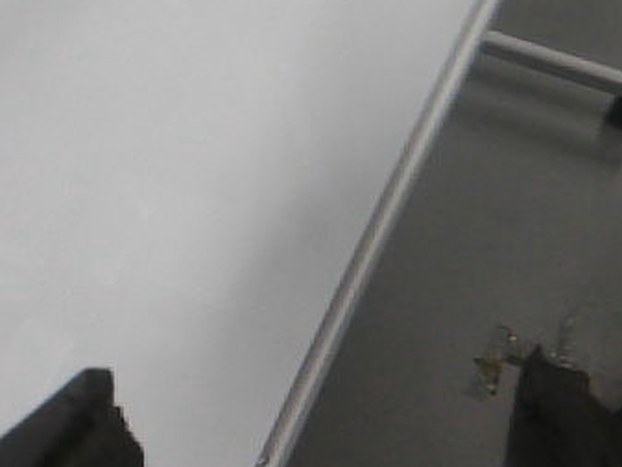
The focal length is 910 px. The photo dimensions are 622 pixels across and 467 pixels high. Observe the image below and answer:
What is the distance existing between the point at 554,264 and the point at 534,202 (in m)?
0.078

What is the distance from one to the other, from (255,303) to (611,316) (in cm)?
73.1

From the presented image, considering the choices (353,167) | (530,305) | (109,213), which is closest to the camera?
(109,213)

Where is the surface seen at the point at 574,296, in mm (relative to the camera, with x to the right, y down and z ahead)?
(296, 70, 1017)

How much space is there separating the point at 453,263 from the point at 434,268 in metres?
0.022

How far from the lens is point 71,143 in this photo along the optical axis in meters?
0.327

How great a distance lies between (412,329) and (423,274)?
0.216 feet

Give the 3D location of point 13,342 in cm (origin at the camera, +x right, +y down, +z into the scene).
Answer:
(-10.4, 3.8, 32.1)

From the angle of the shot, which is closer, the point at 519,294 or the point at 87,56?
the point at 87,56

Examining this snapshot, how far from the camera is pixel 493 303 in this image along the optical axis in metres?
1.008

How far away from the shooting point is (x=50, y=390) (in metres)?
0.331

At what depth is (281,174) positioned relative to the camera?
1.252 ft

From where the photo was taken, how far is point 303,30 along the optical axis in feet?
1.229

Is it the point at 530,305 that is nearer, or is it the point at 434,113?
the point at 434,113

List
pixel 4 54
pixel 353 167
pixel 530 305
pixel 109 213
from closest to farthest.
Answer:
pixel 4 54, pixel 109 213, pixel 353 167, pixel 530 305

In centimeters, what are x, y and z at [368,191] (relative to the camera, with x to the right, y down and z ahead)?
(2.6, -1.9, 41.2)

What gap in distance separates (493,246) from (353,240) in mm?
648

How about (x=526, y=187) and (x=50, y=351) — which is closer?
(x=50, y=351)

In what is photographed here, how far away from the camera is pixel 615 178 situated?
42.05 inches

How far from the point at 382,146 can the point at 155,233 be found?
0.119 meters

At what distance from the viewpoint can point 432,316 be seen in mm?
1003

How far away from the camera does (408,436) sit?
958 millimetres

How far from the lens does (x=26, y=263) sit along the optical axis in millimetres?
321
